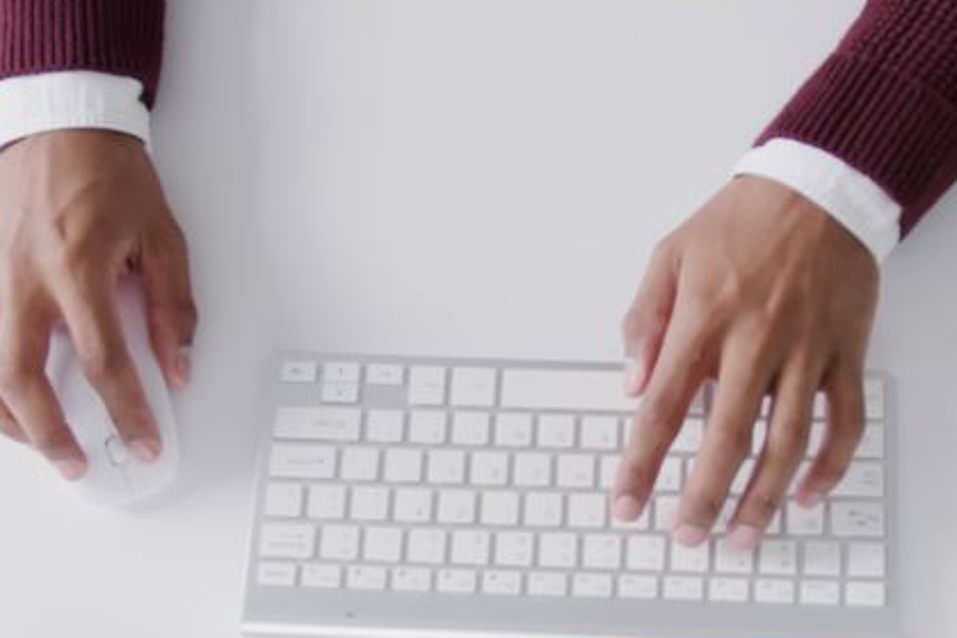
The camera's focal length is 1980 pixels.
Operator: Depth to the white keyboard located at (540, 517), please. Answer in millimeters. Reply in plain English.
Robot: The white keyboard located at (540, 517) has a depth from the camera of 879 millimeters.
